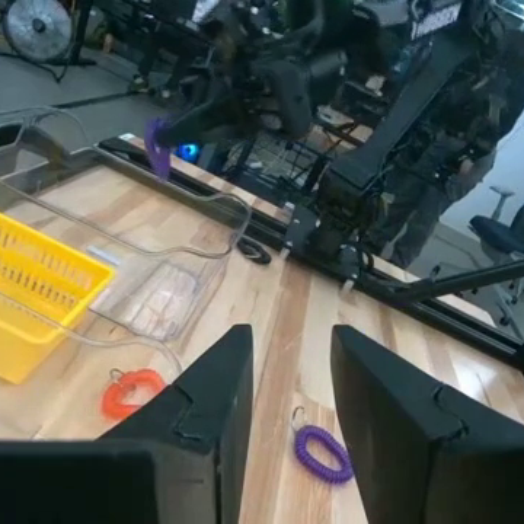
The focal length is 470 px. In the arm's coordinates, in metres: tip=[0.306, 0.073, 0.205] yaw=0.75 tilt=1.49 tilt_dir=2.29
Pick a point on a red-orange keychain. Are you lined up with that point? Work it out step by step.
Red-orange keychain: pixel (143, 377)
Going straight down, the gripper lands: below the picture
Error right in the picture ≈ -0.029 m
Error up in the picture ≈ 0.213 m
Picture right, in the arm's axes = (cos(yaw), sin(yaw)) = (cos(0.75), sin(0.75)) = (0.732, 0.682)
Picture up, in the arm's axes = (-sin(yaw), cos(yaw)) = (-0.682, 0.732)
Move = error right × picture right + error up × picture up = -0.029 × (0.732, 0.682) + 0.213 × (-0.682, 0.732) = (-0.166, 0.136) m
New position = tip + move = (0.306, 0.073) + (-0.166, 0.136) = (0.140, 0.209) m
Length of the move = √((-0.166)² + 0.136²) = 0.215 m
Lined up (within 0.02 m)? 0.215 ≥ 0.02, so no
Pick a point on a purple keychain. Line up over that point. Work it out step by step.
Purple keychain: pixel (309, 431)
Going straight down, the gripper lands: below the picture
Error right in the picture ≈ 0.122 m
Error up in the picture ≈ 0.222 m
Picture right, in the arm's axes = (cos(yaw), sin(yaw)) = (cos(0.75), sin(0.75)) = (0.732, 0.682)
Picture up, in the arm's axes = (-sin(yaw), cos(yaw)) = (-0.682, 0.732)
Move = error right × picture right + error up × picture up = 0.122 × (0.732, 0.682) + 0.222 × (-0.682, 0.732) = (-0.062, 0.246) m
New position = tip + move = (0.306, 0.073) + (-0.062, 0.246) = (0.244, 0.319) m
Length of the move = √((-0.062)² + 0.246²) = 0.254 m
Lined up before moving (within 0.02 m)? 0.254 ≥ 0.02, so no
